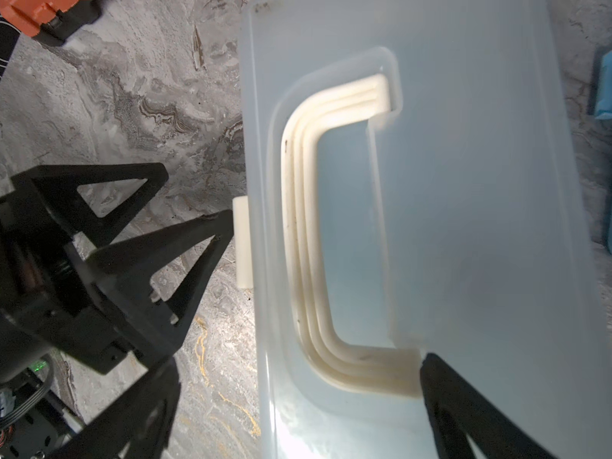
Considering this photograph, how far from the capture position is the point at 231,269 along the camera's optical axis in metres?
0.26

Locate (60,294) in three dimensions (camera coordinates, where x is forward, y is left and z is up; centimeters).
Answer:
(12.9, 12.4, -3.1)

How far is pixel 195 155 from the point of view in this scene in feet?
0.94

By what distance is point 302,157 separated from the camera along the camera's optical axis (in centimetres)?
11.7

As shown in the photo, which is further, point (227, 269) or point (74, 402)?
point (74, 402)

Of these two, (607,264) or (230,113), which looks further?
(230,113)

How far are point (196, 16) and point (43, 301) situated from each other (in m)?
0.33

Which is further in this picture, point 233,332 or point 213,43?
point 213,43

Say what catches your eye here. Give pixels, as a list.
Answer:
- white handle (303, 237)

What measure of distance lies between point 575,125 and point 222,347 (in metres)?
0.36

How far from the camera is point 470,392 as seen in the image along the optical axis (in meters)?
0.07

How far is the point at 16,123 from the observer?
1.154 feet

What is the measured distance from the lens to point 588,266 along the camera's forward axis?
0.612ft

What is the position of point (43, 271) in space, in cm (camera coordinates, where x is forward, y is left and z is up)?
(12.9, 13.3, -2.0)

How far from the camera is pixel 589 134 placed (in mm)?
209

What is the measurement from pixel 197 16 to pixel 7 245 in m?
0.31

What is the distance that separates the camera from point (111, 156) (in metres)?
0.31

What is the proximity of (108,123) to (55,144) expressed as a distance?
0.09 m
